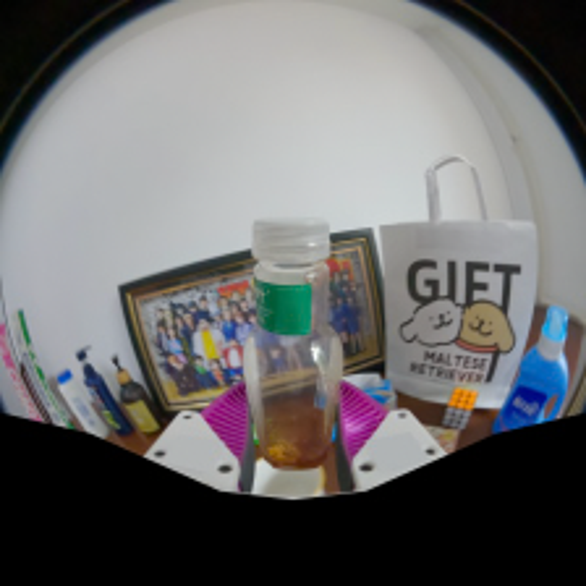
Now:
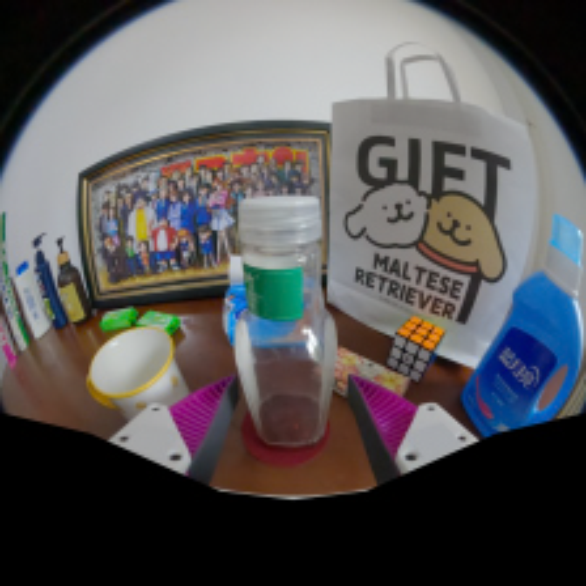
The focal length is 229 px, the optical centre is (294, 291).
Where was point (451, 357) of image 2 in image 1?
[483, 406]
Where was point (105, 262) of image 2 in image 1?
[172, 377]
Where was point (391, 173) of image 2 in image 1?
[434, 291]
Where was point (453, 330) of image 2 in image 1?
[483, 390]
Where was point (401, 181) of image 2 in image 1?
[443, 297]
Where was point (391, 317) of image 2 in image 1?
[439, 391]
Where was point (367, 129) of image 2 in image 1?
[414, 253]
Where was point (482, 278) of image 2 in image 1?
[500, 352]
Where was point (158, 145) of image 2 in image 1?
[211, 265]
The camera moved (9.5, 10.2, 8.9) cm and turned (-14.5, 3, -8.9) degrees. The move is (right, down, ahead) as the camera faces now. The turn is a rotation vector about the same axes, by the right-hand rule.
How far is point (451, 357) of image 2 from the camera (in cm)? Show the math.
Match in image 1: (483, 406)
Lens distortion: too large to triangulate
Depth ≈ 25.0 cm
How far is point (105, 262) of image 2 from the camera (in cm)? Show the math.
Match in image 1: (172, 377)
Lens distortion: too large to triangulate
Depth ≈ 37.2 cm
